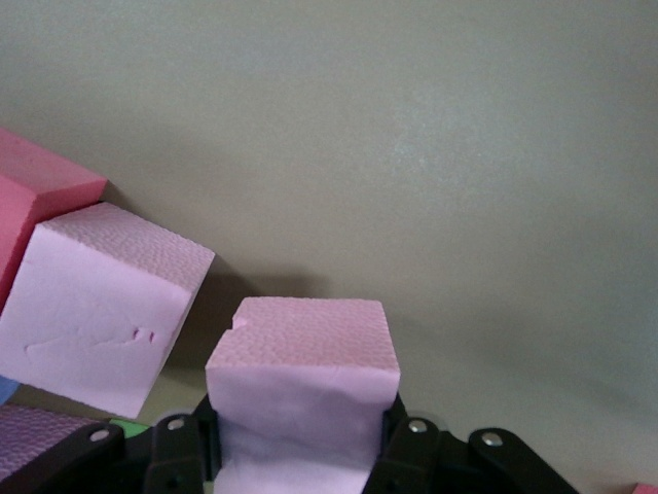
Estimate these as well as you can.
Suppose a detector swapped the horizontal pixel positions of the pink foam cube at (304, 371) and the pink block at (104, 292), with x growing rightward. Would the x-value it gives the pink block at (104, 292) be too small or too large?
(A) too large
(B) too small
A
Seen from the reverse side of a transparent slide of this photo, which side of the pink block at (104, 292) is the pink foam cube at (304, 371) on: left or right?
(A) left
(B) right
A
